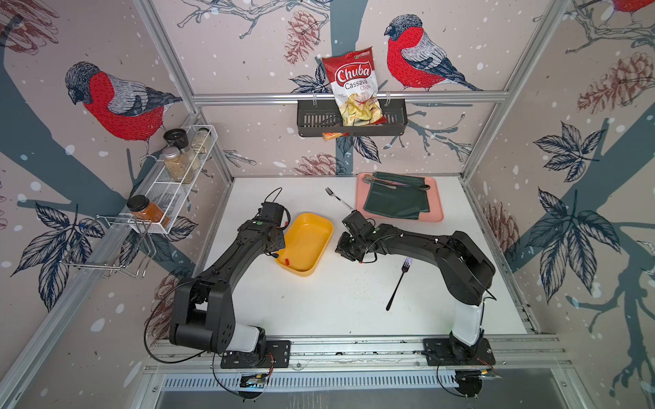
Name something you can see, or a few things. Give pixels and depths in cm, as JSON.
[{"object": "silver lid spice jar", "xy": [176, 168], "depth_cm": 73.0}, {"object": "orange spice jar", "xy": [140, 207], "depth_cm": 59.7}, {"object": "dark spoon on cloth", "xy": [382, 182], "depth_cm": 120.9}, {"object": "clear spice jar", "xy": [199, 141], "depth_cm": 85.7}, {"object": "pink plastic tray", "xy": [435, 198], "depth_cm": 113.3}, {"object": "chrome wire rack", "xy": [113, 244], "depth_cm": 59.0}]
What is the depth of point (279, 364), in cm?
72.9
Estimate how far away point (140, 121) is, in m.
0.74
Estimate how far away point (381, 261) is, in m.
0.95
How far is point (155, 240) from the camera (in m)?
0.80
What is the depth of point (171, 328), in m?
0.43
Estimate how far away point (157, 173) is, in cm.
74.4
